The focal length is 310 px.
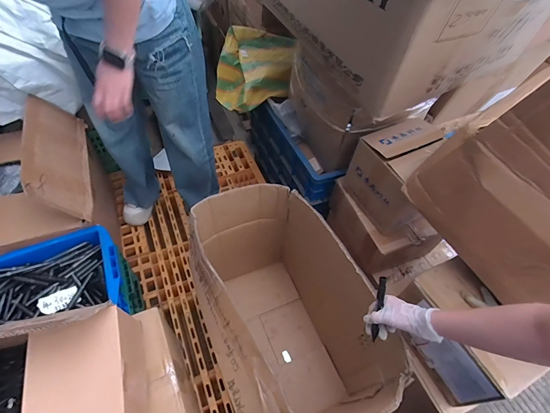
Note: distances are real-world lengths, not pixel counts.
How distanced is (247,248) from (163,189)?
1.968 feet

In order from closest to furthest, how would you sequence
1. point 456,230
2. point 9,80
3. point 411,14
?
point 411,14, point 456,230, point 9,80

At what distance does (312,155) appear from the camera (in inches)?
47.09

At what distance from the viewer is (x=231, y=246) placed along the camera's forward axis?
41.60 inches

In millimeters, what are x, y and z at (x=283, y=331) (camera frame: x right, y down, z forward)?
(31, 437, 1092)

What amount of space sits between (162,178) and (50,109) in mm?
533

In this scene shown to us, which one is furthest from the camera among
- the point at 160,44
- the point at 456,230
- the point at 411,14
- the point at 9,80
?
the point at 9,80

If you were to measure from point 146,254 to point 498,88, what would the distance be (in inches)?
55.15

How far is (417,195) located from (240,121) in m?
1.367

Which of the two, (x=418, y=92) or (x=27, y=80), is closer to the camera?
(x=418, y=92)

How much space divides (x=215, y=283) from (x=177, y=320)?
468 millimetres

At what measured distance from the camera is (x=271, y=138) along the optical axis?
131.5cm

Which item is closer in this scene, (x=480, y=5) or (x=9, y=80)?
(x=480, y=5)

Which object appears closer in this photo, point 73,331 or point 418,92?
point 73,331

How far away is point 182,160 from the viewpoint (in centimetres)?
102.7

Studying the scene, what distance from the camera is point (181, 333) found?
106.1 centimetres

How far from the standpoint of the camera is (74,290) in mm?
810

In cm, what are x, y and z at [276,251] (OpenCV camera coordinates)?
(0.4, 16.0, 111.1)

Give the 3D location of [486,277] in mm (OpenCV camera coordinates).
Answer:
(451, 151, 678)

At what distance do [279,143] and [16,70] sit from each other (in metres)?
0.873

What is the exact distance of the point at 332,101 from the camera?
84.6 cm

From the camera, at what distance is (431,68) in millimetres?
629

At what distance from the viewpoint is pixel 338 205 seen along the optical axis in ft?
3.651
